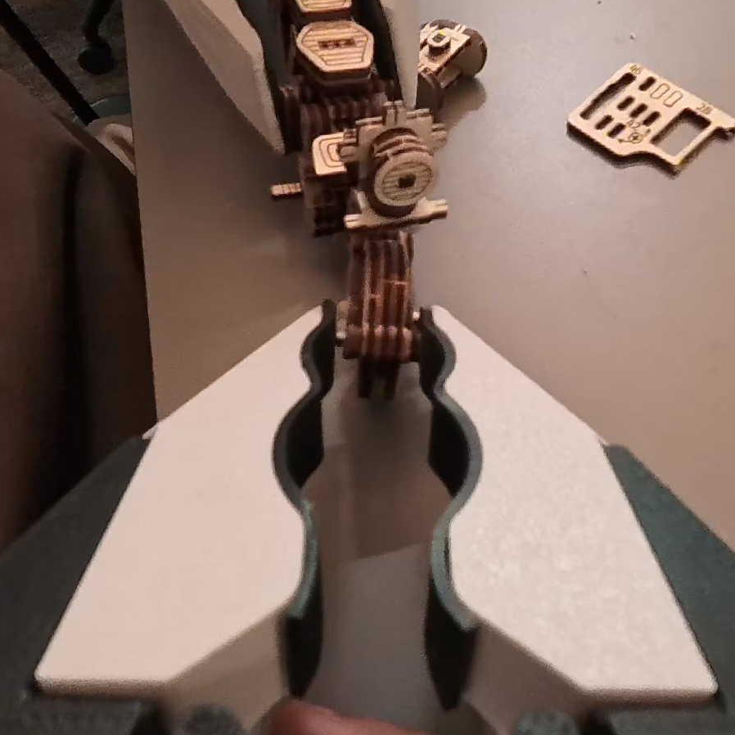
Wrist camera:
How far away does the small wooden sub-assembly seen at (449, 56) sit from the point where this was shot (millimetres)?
About 193 millimetres
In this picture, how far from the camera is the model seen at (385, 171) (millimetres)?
About 133 millimetres
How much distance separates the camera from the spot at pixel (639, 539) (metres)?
About 0.078 metres
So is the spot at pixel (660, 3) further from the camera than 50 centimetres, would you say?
No
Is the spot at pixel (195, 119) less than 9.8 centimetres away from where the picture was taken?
No
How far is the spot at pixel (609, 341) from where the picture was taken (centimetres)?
About 16.5 centimetres
